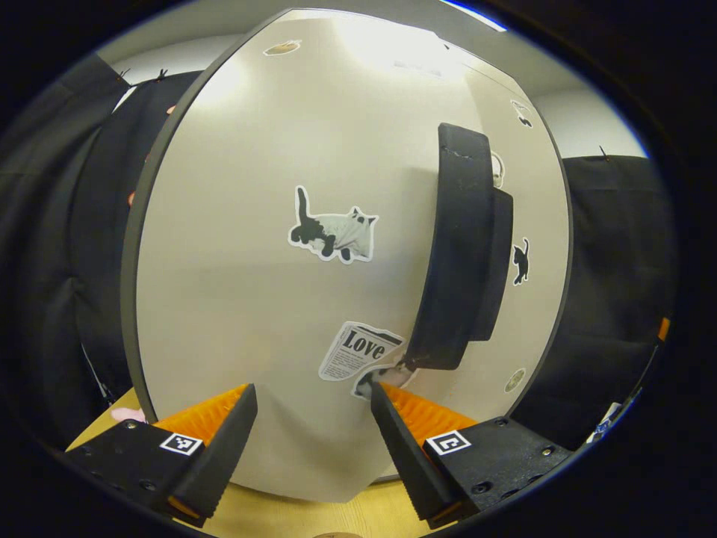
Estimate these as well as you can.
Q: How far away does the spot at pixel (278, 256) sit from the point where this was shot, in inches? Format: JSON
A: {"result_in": 5.2}
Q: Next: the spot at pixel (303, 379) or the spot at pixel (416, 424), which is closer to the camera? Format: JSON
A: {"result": "spot at pixel (416, 424)"}
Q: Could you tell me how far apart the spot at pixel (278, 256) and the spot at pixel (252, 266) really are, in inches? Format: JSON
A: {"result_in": 0.7}
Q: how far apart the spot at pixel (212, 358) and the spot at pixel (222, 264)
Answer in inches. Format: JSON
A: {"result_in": 3.0}
